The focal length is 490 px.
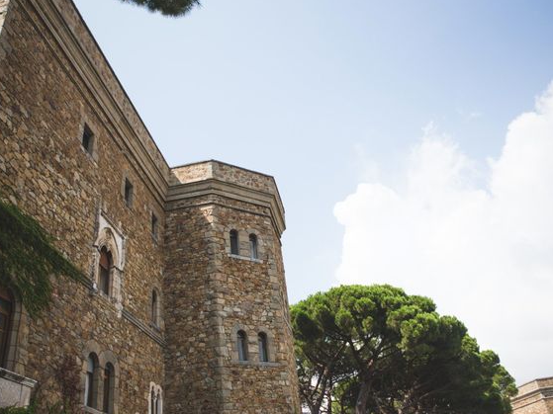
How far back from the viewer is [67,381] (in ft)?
28.6

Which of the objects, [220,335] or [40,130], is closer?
[40,130]

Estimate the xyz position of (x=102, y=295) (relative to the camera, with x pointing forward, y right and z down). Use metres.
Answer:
(10.64, -3.73, 1.91)

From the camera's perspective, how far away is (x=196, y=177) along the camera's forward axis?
15891 mm

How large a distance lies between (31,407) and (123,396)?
130 inches

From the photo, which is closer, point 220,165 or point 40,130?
point 40,130

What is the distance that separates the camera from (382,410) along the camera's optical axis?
949 inches

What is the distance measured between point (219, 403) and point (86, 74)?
28.0 feet

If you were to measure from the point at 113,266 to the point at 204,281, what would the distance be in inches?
127

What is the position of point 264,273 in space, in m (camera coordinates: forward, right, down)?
(14.94, -0.36, 2.01)

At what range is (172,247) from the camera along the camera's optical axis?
1502cm

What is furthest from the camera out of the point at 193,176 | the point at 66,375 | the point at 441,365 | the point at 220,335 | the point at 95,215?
the point at 441,365

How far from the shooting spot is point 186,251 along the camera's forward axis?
48.5 ft

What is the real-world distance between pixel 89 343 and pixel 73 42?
6.58 metres

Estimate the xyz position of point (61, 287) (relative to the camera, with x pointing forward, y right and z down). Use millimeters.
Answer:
(9247, -3985, 1491)

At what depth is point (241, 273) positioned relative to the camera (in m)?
14.6

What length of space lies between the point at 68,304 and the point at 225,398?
16.0ft

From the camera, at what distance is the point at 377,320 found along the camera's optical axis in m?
20.1

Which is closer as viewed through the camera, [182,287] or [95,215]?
[95,215]

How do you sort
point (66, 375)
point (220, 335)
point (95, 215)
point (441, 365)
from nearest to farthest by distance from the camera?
point (66, 375) → point (95, 215) → point (220, 335) → point (441, 365)

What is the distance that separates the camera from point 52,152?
32.2ft

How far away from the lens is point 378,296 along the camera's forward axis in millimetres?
20425

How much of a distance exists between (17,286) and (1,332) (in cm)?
73
